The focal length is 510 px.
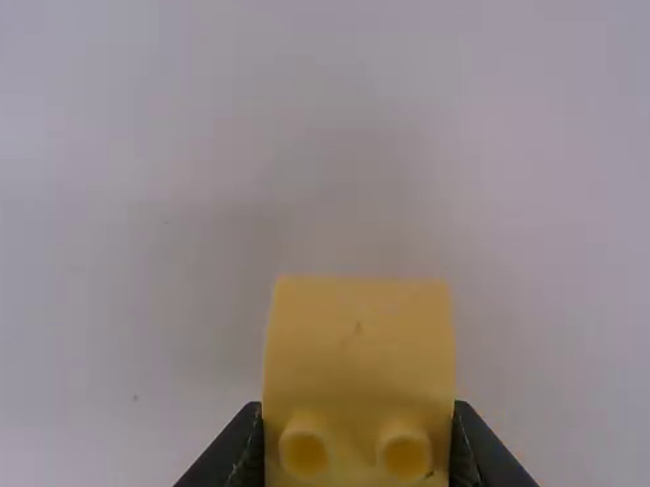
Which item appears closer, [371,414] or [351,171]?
[371,414]

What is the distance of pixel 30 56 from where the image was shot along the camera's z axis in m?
0.136

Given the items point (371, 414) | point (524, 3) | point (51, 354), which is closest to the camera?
point (371, 414)

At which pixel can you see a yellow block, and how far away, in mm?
[360, 353], 81 mm

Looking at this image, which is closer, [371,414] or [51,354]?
[371,414]

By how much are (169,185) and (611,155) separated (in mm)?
116

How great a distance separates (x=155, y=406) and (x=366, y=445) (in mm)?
90

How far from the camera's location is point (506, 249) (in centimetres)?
13.4

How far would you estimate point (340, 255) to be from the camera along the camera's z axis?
0.138 m

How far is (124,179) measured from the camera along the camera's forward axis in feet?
0.457

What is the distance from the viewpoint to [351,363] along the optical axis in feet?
0.265

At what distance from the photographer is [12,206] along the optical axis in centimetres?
14.3

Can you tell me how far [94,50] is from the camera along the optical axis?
13.5cm

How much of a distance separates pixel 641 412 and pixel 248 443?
0.119m

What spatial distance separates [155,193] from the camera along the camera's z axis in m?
0.139

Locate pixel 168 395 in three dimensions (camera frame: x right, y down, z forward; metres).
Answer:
(-0.045, 0.044, 0.148)

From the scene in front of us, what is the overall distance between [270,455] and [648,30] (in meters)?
0.131

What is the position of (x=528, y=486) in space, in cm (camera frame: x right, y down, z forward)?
(2.5, 3.0, 6.2)
